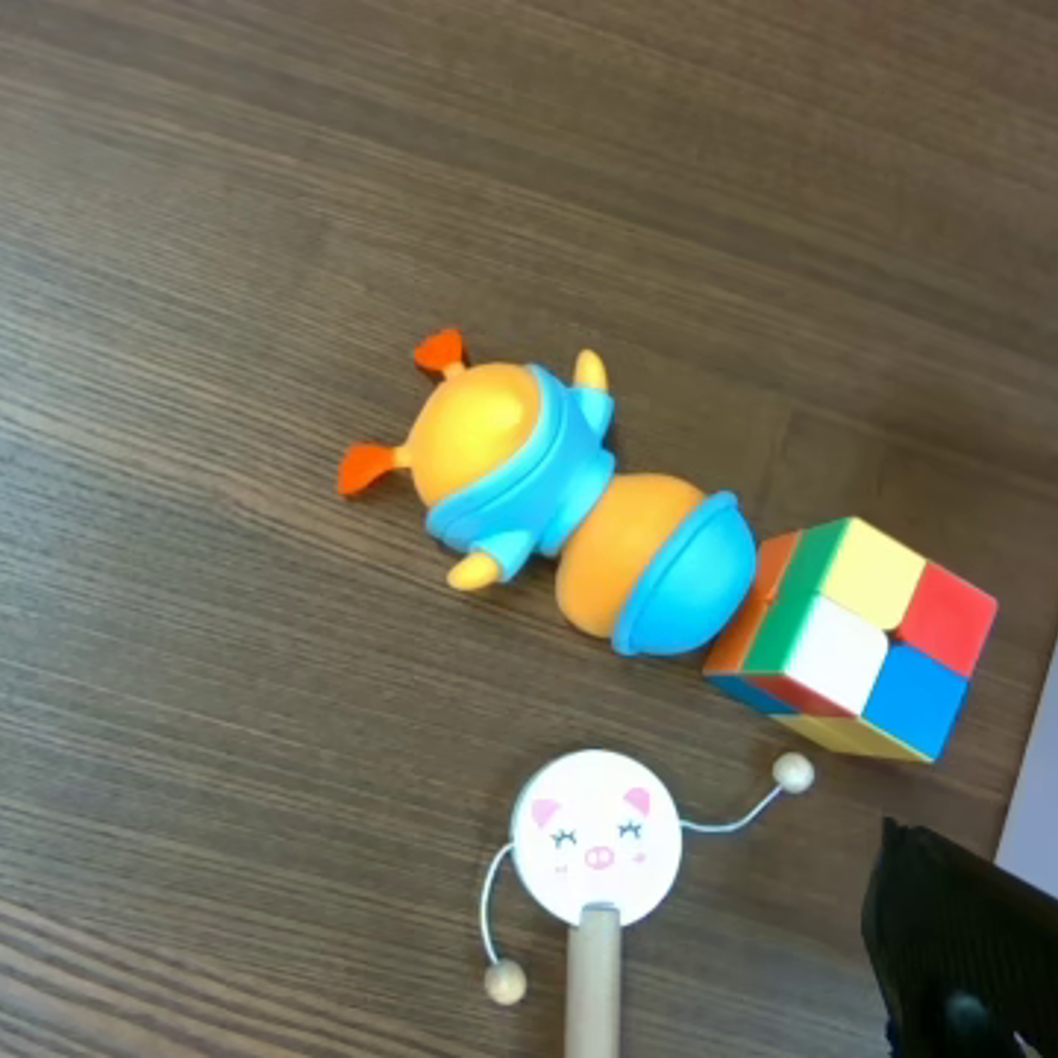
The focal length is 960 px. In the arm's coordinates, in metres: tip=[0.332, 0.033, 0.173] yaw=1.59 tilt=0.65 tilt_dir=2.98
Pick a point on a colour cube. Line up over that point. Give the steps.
Colour cube: at (847, 648)
Spot straight below the gripper: (328, 762)
Offset right in the image ≈ 0.135 m
Offset up in the image ≈ 0.032 m
Image right, in the arm's axes = (cos(yaw), sin(yaw)) = (cos(1.59), sin(1.59)) = (-0.019, 1.000)
Image up, in the arm's axes = (-sin(yaw), cos(yaw)) = (-1.000, -0.019)
Move = offset right × image right + offset up × image up = 0.135 × (-0.019, 1.000) + 0.032 × (-1.000, -0.019) = (-0.035, 0.134) m
Target = tip + move = (0.332, 0.033) + (-0.035, 0.134) = (0.297, 0.167) m
Distance to move = √((-0.035)² + 0.134²) = 0.138 m
Lined up before moving (within 0.02 m)? 0.138 ≥ 0.02, so no
